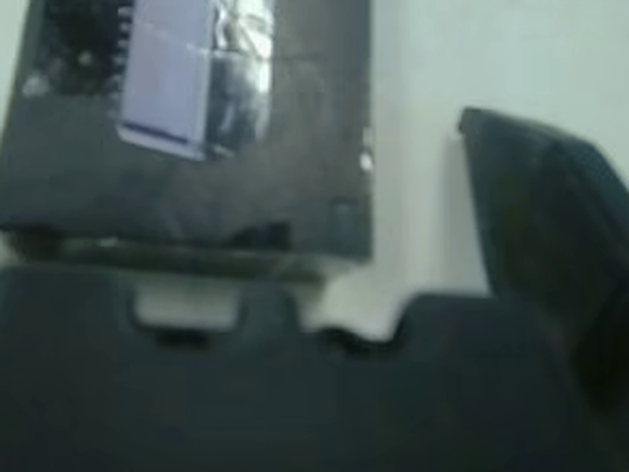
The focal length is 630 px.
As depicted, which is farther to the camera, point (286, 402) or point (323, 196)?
point (323, 196)

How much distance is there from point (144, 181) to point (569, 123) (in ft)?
0.29

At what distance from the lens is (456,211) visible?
12.5 cm

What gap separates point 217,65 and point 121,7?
0.02m

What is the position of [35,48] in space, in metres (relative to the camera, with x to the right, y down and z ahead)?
(-0.042, -0.028, 0.088)

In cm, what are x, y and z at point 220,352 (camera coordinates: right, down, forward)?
(-0.8, 1.0, 5.3)

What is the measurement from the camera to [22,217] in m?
0.08

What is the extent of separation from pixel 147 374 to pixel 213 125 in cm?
5.0

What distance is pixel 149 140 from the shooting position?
89mm

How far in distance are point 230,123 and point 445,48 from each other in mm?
60

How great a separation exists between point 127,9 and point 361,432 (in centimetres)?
7.2

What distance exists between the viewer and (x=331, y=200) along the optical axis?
3.70 inches

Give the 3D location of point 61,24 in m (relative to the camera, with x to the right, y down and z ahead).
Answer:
(-0.038, -0.032, 0.089)

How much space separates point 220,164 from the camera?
0.298ft

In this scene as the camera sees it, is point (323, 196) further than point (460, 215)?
No

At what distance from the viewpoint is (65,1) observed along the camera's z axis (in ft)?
0.30

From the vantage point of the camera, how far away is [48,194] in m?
0.09

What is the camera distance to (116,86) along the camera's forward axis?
0.09 m

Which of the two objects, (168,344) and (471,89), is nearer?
(168,344)

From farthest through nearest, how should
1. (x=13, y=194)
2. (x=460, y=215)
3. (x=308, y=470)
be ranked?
(x=460, y=215), (x=13, y=194), (x=308, y=470)

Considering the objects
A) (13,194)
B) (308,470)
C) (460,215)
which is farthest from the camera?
(460,215)

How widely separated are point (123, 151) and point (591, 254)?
0.207 ft

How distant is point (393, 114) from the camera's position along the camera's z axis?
0.13 meters
